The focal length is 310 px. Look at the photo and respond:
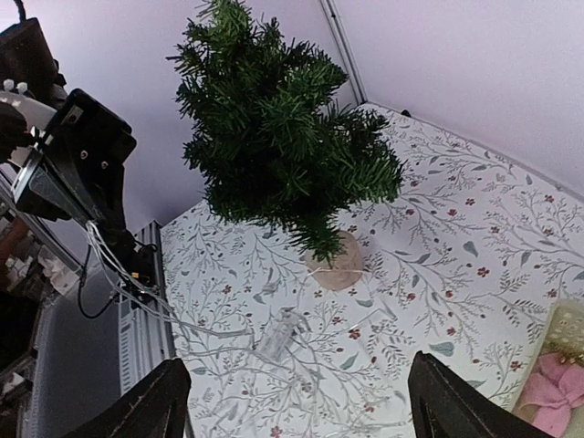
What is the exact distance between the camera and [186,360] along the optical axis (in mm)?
462

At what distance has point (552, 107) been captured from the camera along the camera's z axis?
1.172ft

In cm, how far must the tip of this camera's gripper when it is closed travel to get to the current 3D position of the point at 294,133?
18.9

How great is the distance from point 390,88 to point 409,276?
1.842ft

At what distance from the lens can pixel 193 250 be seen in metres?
0.67

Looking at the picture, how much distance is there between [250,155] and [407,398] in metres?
0.24

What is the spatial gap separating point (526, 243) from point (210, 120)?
44.9 centimetres

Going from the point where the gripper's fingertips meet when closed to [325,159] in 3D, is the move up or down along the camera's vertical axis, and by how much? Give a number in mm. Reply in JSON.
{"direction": "up", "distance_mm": 104}

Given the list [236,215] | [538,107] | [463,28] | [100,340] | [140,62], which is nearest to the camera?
[236,215]

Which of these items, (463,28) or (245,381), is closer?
(245,381)

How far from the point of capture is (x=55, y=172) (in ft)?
0.54

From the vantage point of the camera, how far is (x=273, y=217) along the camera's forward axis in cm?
31.7

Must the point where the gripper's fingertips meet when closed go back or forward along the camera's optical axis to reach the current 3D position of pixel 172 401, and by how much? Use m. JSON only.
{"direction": "back", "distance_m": 0.022}

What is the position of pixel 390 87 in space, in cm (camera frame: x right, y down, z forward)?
(26.3, -35.2, 76.7)

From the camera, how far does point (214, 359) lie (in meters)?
0.45

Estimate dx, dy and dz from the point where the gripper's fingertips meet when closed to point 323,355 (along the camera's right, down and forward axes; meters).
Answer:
(0.039, 0.134, 0.296)

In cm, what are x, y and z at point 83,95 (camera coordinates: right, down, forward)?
(-15.2, -8.8, 17.9)

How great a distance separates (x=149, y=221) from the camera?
2.793 ft

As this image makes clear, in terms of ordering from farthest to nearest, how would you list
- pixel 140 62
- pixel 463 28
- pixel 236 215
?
1. pixel 140 62
2. pixel 463 28
3. pixel 236 215

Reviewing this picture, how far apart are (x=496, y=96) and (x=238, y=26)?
0.49 m

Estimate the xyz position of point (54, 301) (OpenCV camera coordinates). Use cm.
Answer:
(-79.0, 27.9, 79.2)

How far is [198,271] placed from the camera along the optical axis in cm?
61.8

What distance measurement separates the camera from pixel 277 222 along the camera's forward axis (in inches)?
12.98

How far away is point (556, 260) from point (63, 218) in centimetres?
57.9

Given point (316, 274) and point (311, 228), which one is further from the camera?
point (316, 274)

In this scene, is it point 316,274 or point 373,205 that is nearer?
point 316,274

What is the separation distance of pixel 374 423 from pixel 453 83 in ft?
2.03
